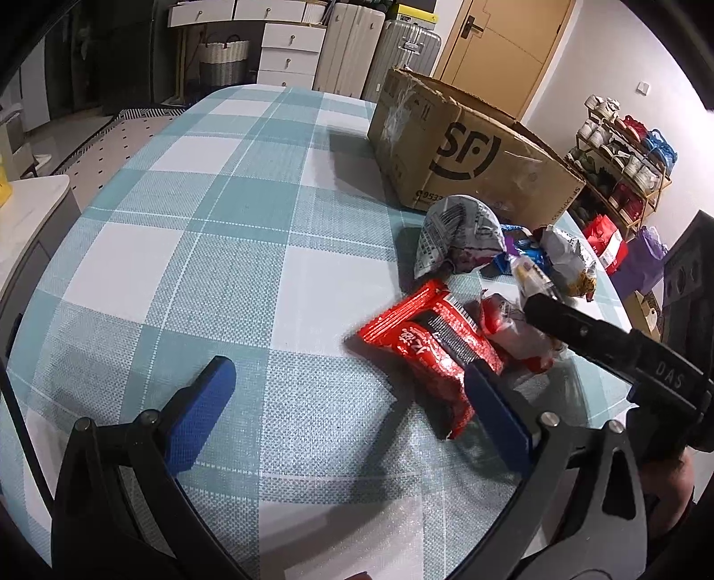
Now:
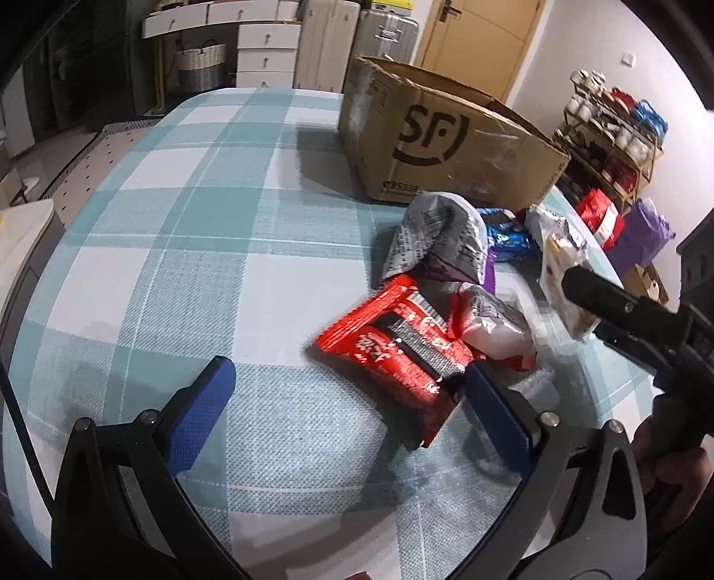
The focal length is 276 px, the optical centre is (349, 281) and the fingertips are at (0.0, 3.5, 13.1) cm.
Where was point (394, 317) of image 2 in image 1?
[432, 315]
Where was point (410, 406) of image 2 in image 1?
[443, 398]
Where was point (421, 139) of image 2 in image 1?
[456, 155]
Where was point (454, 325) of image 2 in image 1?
[486, 324]
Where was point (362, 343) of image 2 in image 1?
[404, 336]
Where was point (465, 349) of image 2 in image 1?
[491, 348]
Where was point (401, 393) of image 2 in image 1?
[436, 385]
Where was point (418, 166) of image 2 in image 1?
[450, 179]
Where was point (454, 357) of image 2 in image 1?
[483, 354]
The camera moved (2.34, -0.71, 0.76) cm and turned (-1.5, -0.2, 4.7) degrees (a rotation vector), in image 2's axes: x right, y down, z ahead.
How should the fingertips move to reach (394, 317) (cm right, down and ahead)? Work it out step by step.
Same point in image 1: (432, 315)
Lens distortion: small
With the camera's turn undone = (432, 315) rotated by (1.5, 0.2, -4.7) degrees = (435, 301)
Shift in x = 435 - 394 = 41 px
Pixels from centre = 435 - 349 = 86 px
Depth = (focal length * move right - pixels from centre * move ahead) / shift = (276 * 2.34 - 86 * 0.76) / 41 = (645.84 - 65.36) / 41 = 580.48 / 41 = 14.2 cm
Right of the camera = (x - centre x) * depth / focal length = (394 - 349) * 14.2 / 276 = 2.3 cm
Down from the camera = (y - centre y) * depth / focal length = (317 - 281) * 14.2 / 276 = 1.9 cm
Offset = (right, down, depth) - fingertips = (2.3, 1.9, 14.2) - (0.0, 3.5, 13.1) = (2.3, -1.6, 1.1) cm
Between the fingers? no
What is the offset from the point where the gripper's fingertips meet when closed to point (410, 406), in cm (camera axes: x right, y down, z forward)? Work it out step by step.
Same point in image 1: (443, 398)
Lens distortion: too large to triangulate
Estimated depth: about 12.1 cm
Right of the camera: about 3.0 cm
Down from the camera: about 6.0 cm
Offset = (right, down, depth) - fingertips = (3.0, 6.0, 12.1) - (0.0, 3.5, 13.1) = (3.0, 2.5, -1.0) cm
Between the fingers? no
